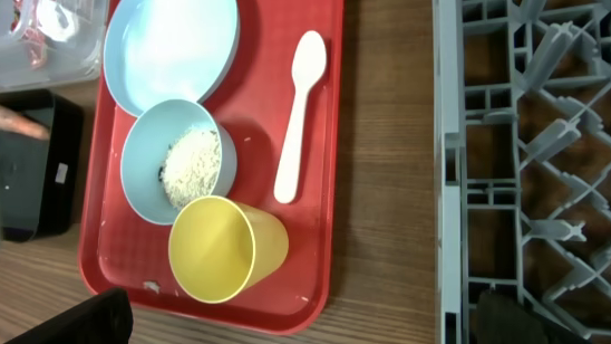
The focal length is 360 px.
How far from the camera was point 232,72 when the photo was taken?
378mm

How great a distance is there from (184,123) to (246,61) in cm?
9.0

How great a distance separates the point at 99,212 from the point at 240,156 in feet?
0.654

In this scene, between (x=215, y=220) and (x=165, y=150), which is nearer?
(x=215, y=220)

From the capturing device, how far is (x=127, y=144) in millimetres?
353

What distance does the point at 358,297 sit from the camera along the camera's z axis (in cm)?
30.3

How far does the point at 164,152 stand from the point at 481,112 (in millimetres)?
301

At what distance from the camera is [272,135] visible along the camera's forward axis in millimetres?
350

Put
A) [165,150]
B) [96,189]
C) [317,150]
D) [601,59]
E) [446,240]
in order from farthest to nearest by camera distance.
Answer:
1. [96,189]
2. [165,150]
3. [317,150]
4. [601,59]
5. [446,240]

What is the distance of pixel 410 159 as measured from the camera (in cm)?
30.2

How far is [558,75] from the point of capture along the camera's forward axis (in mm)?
266

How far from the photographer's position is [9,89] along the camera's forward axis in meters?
0.518

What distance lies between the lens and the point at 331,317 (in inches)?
12.18

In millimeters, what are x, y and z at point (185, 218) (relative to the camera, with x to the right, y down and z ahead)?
(-90, 35, 270)

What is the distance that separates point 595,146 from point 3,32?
746 millimetres

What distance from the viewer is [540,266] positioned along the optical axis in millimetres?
257

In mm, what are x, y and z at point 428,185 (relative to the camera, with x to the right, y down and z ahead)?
(100, 11, 294)

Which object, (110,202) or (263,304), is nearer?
(263,304)

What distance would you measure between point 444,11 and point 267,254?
0.199 meters

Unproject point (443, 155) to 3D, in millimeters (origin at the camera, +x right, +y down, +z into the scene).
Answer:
(76, -9, 201)

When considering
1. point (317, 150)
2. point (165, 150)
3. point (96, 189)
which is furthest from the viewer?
point (96, 189)

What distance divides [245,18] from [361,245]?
10.24 inches
